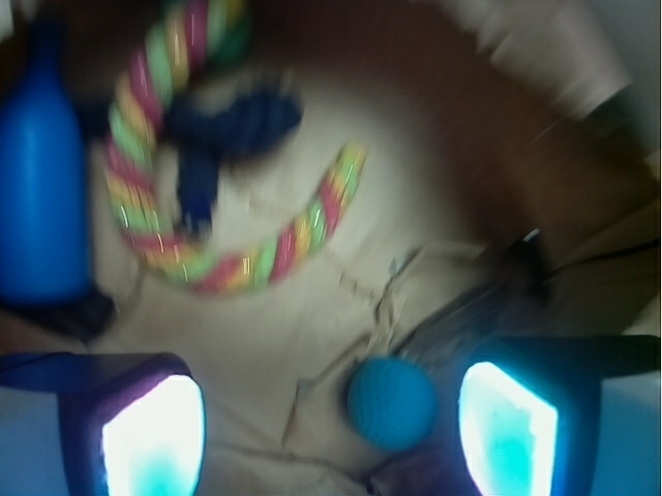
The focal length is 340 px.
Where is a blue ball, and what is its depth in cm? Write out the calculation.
Location: (391, 395)
Endpoints: (348, 404), (437, 404)
Apparent size = 437 - 348 = 89 px
Physical size: about 4.0 cm
Distance = focal length * physical size / apparent size = 340 * 4.0 / 89 = 15.3 cm
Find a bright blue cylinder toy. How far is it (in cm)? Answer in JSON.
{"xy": [44, 229], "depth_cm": 12.0}
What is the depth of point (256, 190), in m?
0.17
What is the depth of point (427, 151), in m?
0.20
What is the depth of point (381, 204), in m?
0.19
